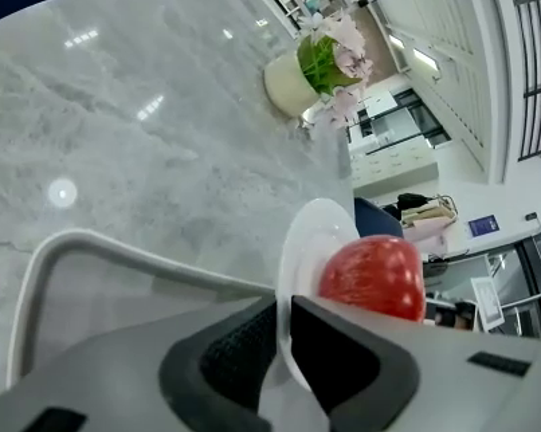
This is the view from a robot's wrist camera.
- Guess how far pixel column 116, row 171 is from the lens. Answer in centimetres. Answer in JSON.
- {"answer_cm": 13.7}
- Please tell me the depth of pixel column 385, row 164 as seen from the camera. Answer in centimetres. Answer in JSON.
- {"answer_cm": 368.9}
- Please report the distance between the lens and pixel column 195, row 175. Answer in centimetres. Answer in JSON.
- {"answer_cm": 19.6}
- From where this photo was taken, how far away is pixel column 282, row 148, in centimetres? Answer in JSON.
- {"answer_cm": 34.0}
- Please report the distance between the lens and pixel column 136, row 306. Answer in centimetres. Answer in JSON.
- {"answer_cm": 11.5}
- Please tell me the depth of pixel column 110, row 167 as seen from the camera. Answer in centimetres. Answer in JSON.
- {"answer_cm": 13.4}
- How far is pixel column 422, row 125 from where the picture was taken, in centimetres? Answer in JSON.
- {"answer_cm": 401.7}
